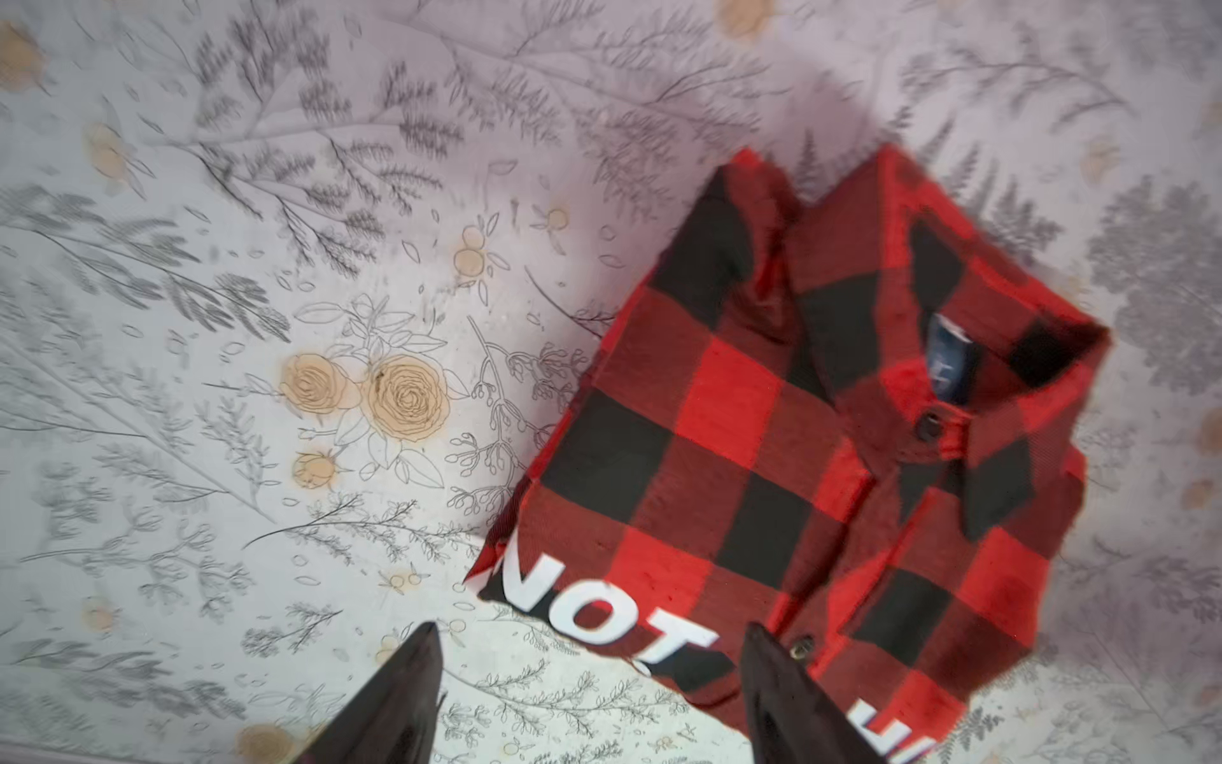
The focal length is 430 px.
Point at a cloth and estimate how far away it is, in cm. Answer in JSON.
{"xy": [757, 475], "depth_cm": 18.0}
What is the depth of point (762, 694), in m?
0.080
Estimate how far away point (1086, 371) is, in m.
0.186
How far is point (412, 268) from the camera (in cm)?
18.6
